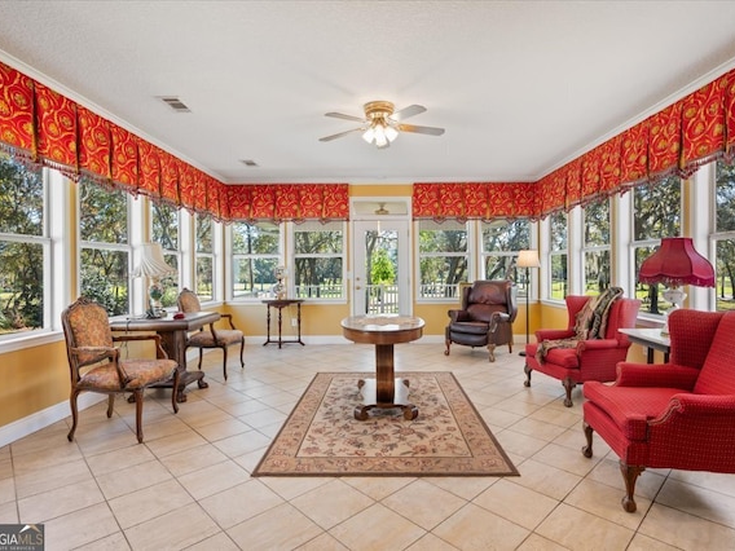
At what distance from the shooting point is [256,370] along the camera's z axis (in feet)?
15.1

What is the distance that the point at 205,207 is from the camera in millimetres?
5295

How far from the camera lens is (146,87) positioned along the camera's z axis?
3.04 m

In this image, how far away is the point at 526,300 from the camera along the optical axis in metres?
5.94

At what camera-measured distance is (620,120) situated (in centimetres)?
364

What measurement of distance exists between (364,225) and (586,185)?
3.13 m

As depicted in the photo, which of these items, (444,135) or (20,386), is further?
(444,135)

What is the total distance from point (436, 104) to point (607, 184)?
2.10 meters

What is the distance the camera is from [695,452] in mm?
1795

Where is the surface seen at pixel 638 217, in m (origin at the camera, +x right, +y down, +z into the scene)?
(2.83, -0.60, 3.93)

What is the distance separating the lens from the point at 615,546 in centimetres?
162

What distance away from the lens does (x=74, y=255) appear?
3.40 meters

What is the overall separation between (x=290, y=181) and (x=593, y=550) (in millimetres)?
5598

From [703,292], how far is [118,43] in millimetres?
4661

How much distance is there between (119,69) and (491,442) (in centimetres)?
369

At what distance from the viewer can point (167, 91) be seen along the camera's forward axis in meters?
3.10

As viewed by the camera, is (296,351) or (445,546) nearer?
(445,546)

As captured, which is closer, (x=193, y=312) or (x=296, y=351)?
(x=193, y=312)

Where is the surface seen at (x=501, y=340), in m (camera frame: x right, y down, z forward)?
(1.77, 0.86, 5.00)

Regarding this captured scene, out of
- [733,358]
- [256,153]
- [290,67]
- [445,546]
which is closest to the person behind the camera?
[445,546]

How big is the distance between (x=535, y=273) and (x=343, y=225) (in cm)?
313

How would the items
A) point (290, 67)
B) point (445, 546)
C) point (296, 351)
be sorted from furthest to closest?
point (296, 351) > point (290, 67) > point (445, 546)

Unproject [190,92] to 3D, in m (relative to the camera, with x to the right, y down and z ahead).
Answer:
(-1.41, -1.47, 3.12)
